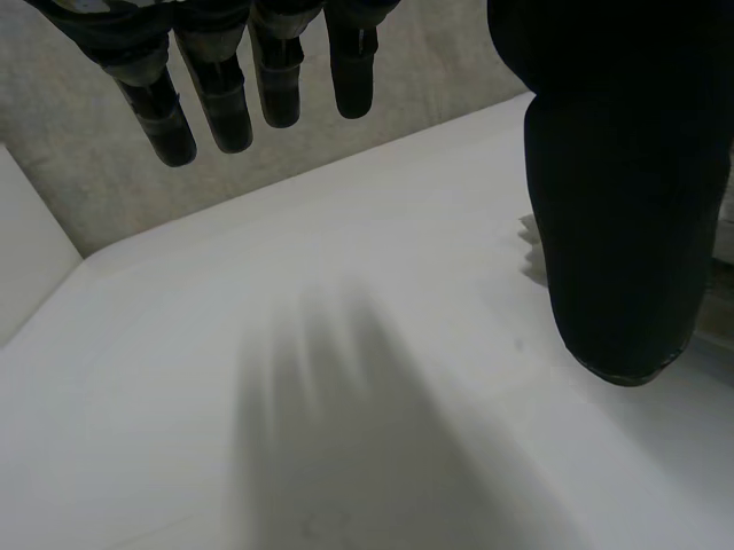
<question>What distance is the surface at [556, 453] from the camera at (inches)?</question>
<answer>Roughly 6.4 inches from the viewpoint.</answer>
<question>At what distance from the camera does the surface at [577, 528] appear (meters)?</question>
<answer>Roughly 0.138 meters.</answer>
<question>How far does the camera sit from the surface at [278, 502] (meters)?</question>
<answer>Roughly 0.178 meters from the viewpoint.</answer>
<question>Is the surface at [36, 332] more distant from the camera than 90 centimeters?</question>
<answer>No</answer>
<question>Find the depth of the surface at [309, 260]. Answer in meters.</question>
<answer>It's 0.377 meters away.</answer>
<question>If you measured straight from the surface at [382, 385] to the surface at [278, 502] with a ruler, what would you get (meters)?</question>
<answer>~0.070 meters</answer>
